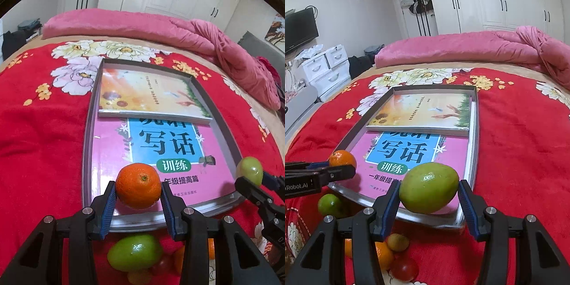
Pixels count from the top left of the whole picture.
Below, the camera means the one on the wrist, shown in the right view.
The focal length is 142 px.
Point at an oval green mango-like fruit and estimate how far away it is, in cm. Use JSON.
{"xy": [429, 187], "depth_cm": 9.8}
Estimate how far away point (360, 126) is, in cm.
26.9
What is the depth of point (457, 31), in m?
1.820
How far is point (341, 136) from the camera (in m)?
0.292
